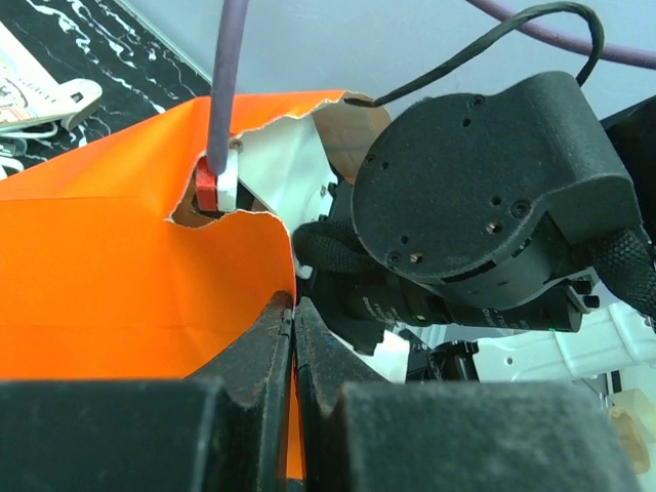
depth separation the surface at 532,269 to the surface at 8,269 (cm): 5
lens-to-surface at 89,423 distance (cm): 3
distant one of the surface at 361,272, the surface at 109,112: surface at 109,112
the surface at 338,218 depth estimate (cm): 23
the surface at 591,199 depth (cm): 12
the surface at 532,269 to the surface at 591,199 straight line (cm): 3
